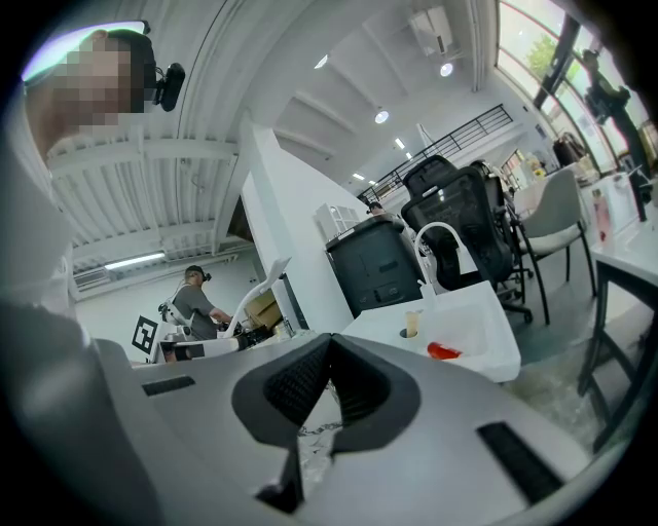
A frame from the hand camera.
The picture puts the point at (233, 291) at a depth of 345.6 cm.
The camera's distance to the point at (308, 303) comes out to 96.9 cm.
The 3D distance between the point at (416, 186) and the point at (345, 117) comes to 519.1 cm.
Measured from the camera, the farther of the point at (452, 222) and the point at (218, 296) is the point at (218, 296).
